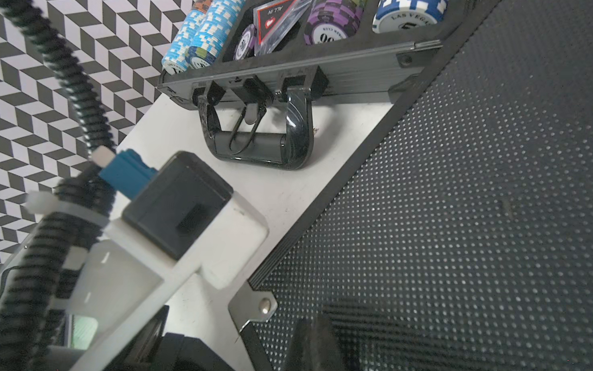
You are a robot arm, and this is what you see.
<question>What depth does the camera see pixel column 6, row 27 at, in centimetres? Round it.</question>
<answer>36 cm.</answer>
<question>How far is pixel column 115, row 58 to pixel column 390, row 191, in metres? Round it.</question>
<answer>0.57 m.</answer>
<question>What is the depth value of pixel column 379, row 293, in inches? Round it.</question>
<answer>4 in.</answer>
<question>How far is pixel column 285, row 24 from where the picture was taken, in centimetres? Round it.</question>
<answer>23 cm.</answer>
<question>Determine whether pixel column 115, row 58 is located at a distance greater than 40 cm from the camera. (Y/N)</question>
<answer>Y.</answer>
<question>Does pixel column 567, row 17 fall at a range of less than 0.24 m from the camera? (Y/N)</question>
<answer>Y.</answer>
